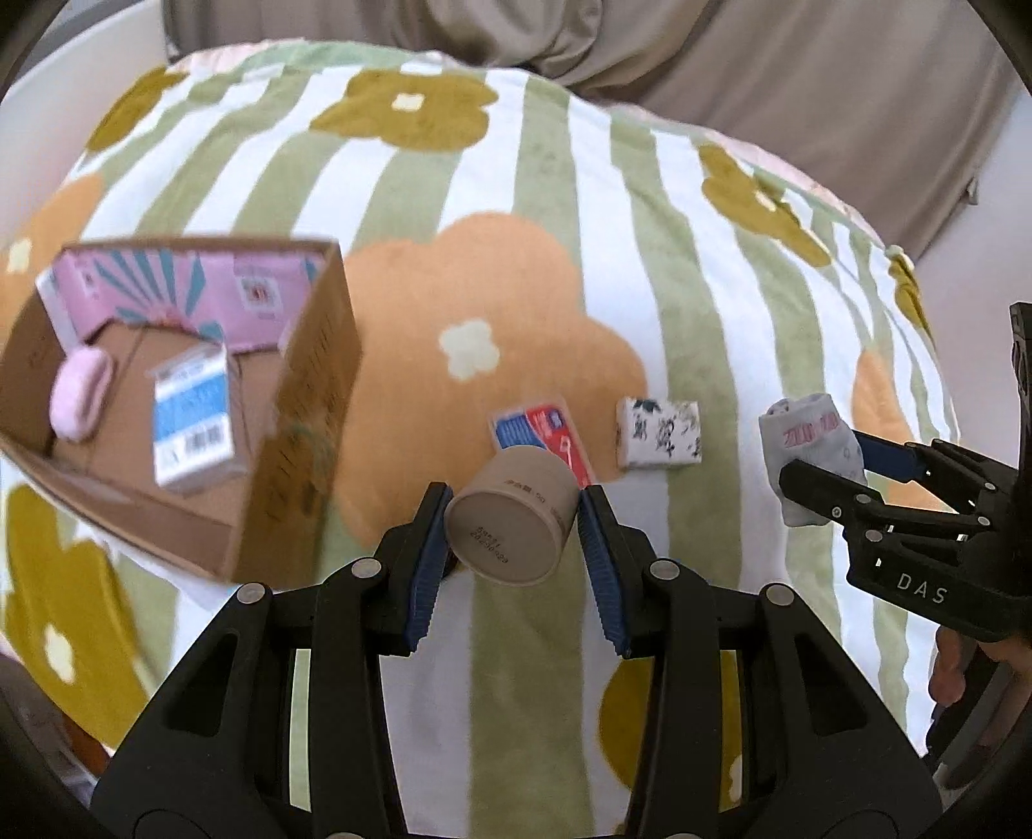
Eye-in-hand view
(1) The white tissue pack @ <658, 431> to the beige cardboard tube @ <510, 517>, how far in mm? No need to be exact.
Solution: About 211 millimeters.
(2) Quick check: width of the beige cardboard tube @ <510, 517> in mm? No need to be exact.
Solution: Best guess: 32 millimeters.
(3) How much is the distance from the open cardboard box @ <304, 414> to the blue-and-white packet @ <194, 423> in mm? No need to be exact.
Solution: My estimate is 103 millimeters.
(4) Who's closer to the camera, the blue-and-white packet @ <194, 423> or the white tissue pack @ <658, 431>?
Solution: The blue-and-white packet is closer to the camera.
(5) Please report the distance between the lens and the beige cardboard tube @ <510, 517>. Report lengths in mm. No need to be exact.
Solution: The camera is 102 millimeters from the beige cardboard tube @ <510, 517>.
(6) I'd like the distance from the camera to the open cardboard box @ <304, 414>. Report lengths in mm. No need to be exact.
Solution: Approximately 181 millimeters.
